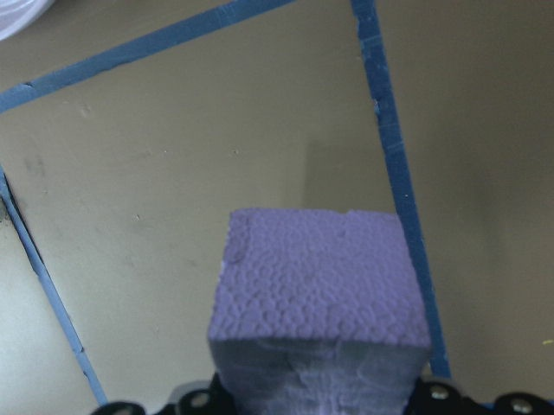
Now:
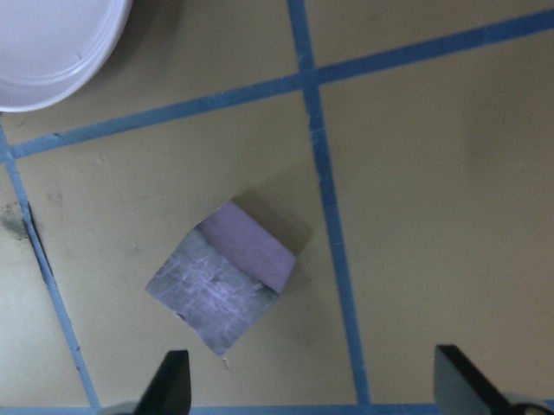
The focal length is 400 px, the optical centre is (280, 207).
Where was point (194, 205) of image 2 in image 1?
[208, 160]
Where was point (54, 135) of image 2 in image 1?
[26, 84]
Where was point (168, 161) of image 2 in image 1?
[171, 103]
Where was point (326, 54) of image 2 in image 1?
out of view
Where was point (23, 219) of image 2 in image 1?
[1, 195]
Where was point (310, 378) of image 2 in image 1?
hidden
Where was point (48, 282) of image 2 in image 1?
[38, 272]
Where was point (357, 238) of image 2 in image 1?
[430, 185]
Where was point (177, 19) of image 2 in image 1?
out of view
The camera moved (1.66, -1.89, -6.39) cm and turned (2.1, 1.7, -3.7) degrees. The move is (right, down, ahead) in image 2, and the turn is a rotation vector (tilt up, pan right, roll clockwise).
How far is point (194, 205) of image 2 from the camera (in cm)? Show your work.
Match in image 1: (208, 160)
Lens distortion: small
With the camera's turn undone = (208, 160) rotated by (-2.1, -1.7, 3.7) degrees = (199, 170)
Shift in y = 170 - 205 = -35 px
Pixels from centre = 170 - 207 = -37 px
Depth = (focal length * move down - pixels from centre * move ahead) / shift = (400 * (-1.89) - (-37) * (-6.39)) / (-35) = (-756 - 236.43) / (-35) = -992.43 / (-35) = 28.4 cm
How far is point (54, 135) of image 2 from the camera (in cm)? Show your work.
Match in image 1: (26, 84)
Lens distortion: small
With the camera's turn undone = (26, 84) rotated by (-2.1, -1.7, 3.7) degrees = (20, 81)
Shift in y = 81 - 135 = -54 px
Pixels from centre = 81 - 207 = -126 px
Depth = (focal length * move down - pixels from centre * move ahead) / shift = (400 * (-1.89) - (-126) * (-6.39)) / (-54) = (-756 - 805.14) / (-54) = -1561.14 / (-54) = 28.9 cm
